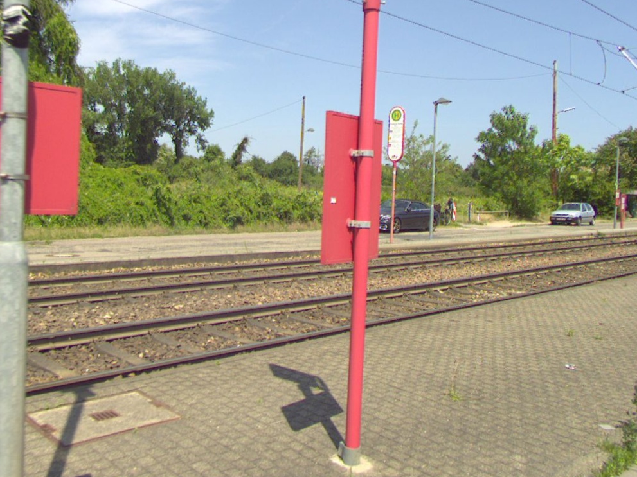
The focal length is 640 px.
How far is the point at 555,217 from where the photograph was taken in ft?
141

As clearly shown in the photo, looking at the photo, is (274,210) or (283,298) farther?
(274,210)

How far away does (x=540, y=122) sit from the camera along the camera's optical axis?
146 feet

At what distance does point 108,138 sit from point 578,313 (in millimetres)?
68607

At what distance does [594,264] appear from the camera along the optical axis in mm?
16695

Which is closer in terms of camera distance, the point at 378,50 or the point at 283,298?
the point at 378,50

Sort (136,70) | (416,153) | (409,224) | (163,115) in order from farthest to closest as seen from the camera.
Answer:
(163,115)
(136,70)
(416,153)
(409,224)

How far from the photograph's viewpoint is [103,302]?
8589 mm

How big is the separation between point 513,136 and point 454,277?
3312 centimetres

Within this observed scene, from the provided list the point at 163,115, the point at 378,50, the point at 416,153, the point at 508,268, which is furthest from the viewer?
the point at 163,115

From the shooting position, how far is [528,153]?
43343 millimetres

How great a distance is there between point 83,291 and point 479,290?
6689 mm

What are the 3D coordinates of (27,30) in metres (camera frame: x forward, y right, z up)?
(1.81, -0.88, 0.61)

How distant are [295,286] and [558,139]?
144ft

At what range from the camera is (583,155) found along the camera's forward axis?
4907cm

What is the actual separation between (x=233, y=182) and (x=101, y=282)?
57917mm

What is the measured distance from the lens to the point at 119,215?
793 inches

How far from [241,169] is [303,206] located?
43.0 m

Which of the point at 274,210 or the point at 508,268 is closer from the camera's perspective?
the point at 508,268

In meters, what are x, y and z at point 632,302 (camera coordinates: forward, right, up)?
(9.20, 4.10, -0.80)

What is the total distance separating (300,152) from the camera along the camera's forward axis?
4358cm

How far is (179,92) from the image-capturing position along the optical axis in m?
72.9

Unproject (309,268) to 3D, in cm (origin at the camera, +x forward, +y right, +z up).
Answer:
(1365, -23, -61)
